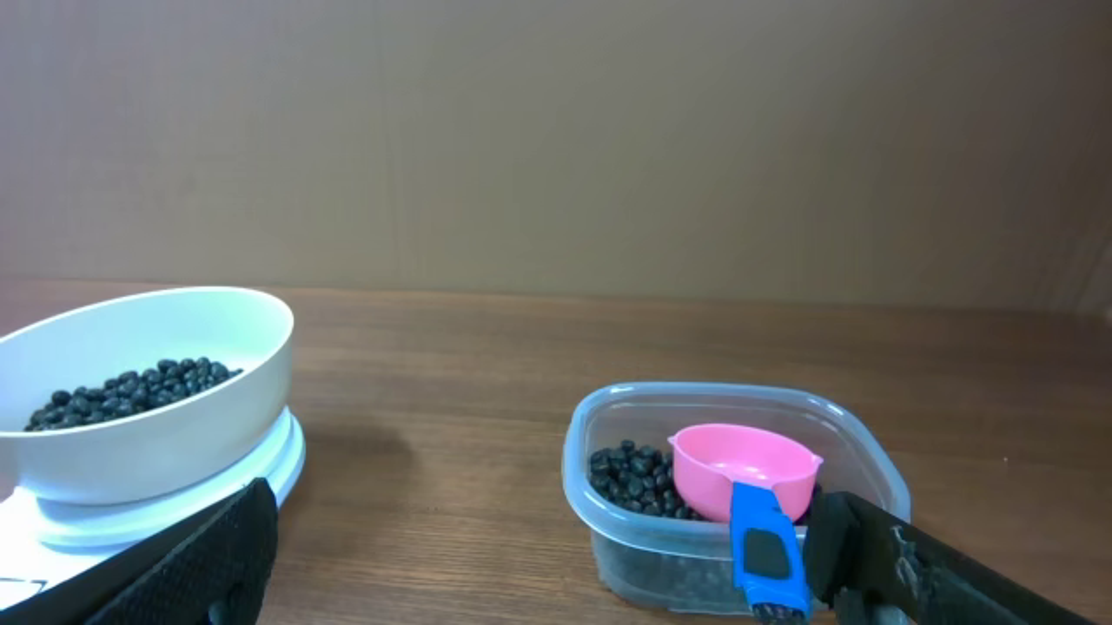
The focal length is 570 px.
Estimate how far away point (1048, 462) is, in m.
0.383
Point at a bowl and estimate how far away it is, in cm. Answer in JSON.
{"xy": [129, 459], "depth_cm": 26.5}
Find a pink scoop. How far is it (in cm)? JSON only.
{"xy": [727, 453], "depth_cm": 31.9}
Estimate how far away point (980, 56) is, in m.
0.503
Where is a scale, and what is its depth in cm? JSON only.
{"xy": [59, 537], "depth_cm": 28.1}
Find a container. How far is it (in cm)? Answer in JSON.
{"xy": [662, 556], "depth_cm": 25.2}
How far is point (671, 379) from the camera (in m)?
0.478
